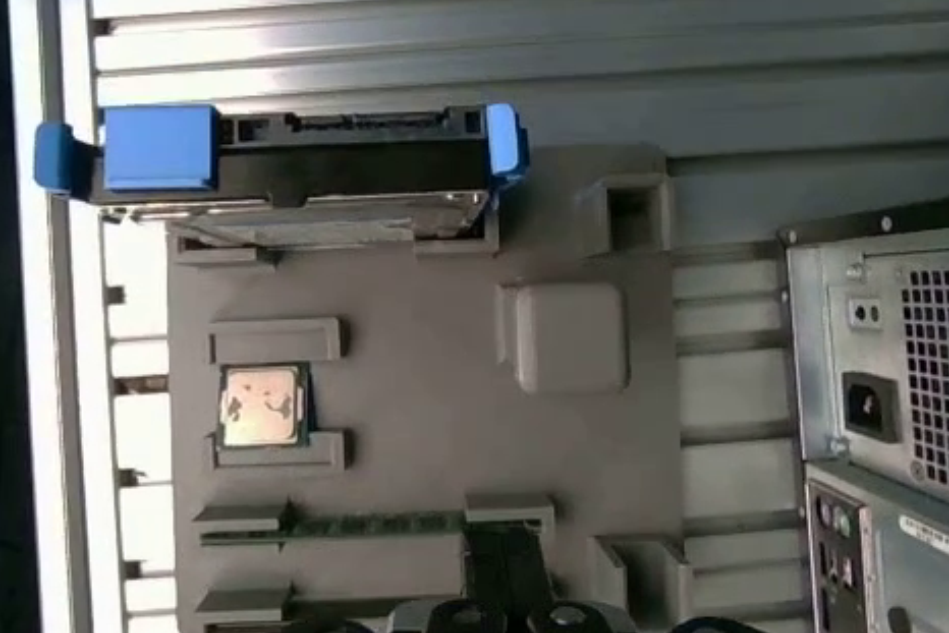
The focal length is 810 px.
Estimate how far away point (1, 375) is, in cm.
113.7
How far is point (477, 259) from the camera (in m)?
0.35
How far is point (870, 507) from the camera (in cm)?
29.3
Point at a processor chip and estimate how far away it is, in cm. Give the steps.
Pixel: (261, 410)
Endpoints: (220, 407), (304, 407)
Span in pixels = 304 − 220 = 84 px
Physical span ≈ 3.5 cm
Depth = focal length × physical span ÷ span in pixels = 810 × 3.5 ÷ 84 = 33.8 cm
